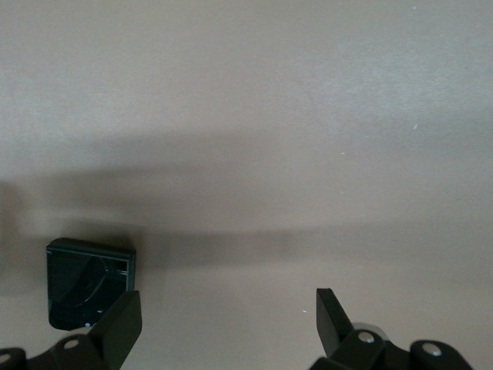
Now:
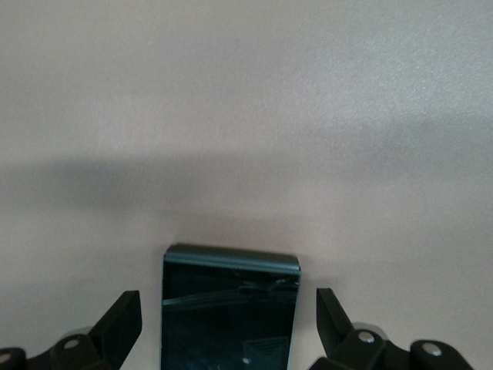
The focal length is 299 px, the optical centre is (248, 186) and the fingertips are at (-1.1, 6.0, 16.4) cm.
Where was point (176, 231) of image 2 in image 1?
[62, 228]
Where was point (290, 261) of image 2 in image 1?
[125, 252]
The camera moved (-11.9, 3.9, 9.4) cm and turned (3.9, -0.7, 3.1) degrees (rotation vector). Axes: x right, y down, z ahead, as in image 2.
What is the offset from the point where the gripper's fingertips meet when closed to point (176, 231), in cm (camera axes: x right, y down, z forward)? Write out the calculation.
Same point in image 1: (62, 228)
Lens distortion: small
Without the rotation = (62, 228) rotated by (-3.9, 0.7, -3.1) degrees = (68, 259)
Parallax in x = 68 - 176 = -108 px
Pixels from centre = 68 - 248 = -180 px
Depth = (focal length * move right - pixels from centre * move ahead) / parallax = (299 * (-11.9) - (-180) * 9.4) / (-108) = (-3558.1 - (-1692)) / (-108) = -1866.1 / (-108) = 17.3 cm
Right of the camera = (x - centre x) * depth / focal length = (176 - 248) * 17.3 / 299 = -4.2 cm
Down from the camera = (y - centre y) * depth / focal length = (231 - 186) * 17.3 / 299 = 2.6 cm
From the fingertips = (right, down, depth) - fingertips = (-4.2, 2.6, 17.3) - (-1.1, 6.0, 16.4) = (-3.1, -3.4, 0.9) cm
Would closing now pinch that exact spot? no
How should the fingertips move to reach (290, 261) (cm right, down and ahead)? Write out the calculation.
Same point in image 1: (125, 252)
Lens distortion: small
Without the rotation = (125, 252) rotated by (-3.9, 0.7, -3.1) degrees = (131, 280)
Parallax in x = 131 - 290 = -159 px
Pixels from centre = 131 - 248 = -117 px
Depth = (focal length * move right - pixels from centre * move ahead) / parallax = (299 * (-11.9) - (-117) * 9.4) / (-159) = (-3558.1 - (-1099.8)) / (-159) = -2458.3 / (-159) = 15.5 cm
Right of the camera = (x - centre x) * depth / focal length = (290 - 248) * 15.5 / 299 = 2.2 cm
Down from the camera = (y - centre y) * depth / focal length = (261 - 186) * 15.5 / 299 = 3.9 cm
From the fingertips = (right, down, depth) - fingertips = (2.2, 3.9, 15.5) - (-1.1, 6.0, 16.4) = (3.3, -2.1, -0.9) cm
Would closing now pinch that exact spot? no
